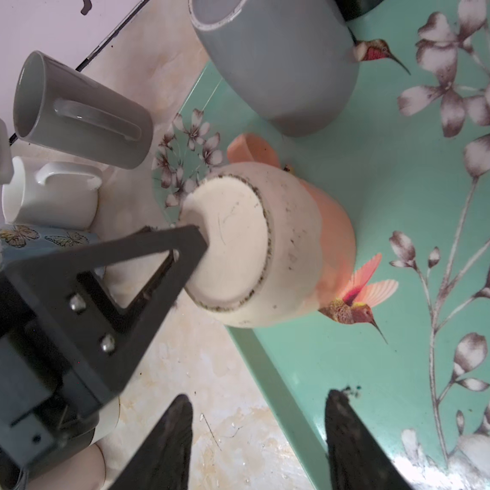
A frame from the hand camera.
To find the white speckled mug at (277, 262) in the image after spotting the grey mug at (72, 116), should I look left or right?
right
Printed on a clear overhead transparency and flipped over, which side of the grey mug at (72, 116) would the white speckled mug at (277, 262) show up on, right or left?
left
If objects were handed over in order from the top of the image to the bottom, which of the white speckled mug at (277, 262) or the grey mug at (72, 116) would be handed over last?
the white speckled mug
